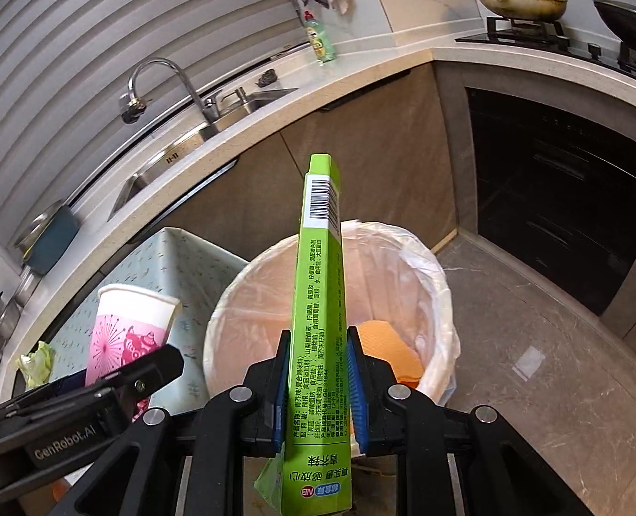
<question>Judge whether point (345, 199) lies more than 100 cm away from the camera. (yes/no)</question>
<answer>no</answer>
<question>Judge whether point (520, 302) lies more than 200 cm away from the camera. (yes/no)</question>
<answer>no</answer>
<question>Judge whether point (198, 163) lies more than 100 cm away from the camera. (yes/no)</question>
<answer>no</answer>
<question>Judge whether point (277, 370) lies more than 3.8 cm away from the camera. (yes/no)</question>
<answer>yes</answer>
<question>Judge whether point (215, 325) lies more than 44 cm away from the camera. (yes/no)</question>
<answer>no</answer>
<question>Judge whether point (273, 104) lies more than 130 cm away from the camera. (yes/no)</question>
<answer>no</answer>
